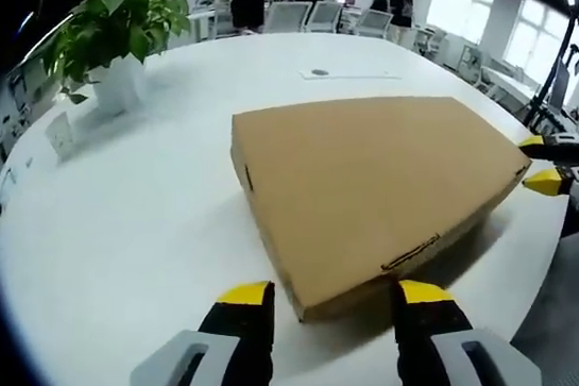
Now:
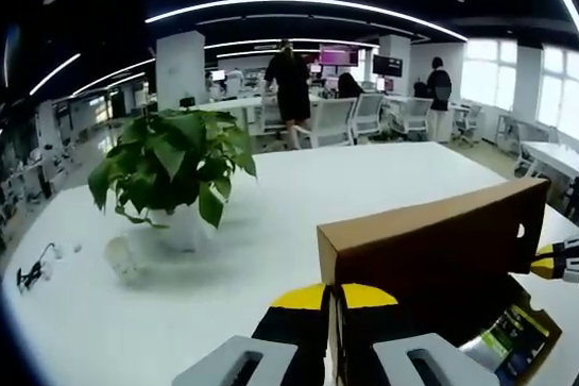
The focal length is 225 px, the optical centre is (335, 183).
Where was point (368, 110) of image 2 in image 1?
[324, 17]
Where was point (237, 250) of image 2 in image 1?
[164, 101]
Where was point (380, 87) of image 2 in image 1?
[341, 0]
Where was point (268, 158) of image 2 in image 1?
[211, 43]
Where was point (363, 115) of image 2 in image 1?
[319, 22]
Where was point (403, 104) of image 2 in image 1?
[362, 17]
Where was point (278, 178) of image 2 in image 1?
[217, 52]
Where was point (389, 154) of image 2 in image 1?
[334, 39]
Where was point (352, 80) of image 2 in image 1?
out of view
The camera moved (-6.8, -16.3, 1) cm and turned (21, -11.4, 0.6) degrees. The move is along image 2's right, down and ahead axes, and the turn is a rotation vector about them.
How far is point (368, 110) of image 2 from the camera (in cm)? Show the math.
Same point in image 1: (324, 17)
Lens distortion: too large to triangulate
Depth by eye ≈ 271.6 cm
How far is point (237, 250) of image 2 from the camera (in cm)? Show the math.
Same point in image 1: (164, 101)
Lens distortion: too large to triangulate
Depth by eye ≈ 42.9 cm
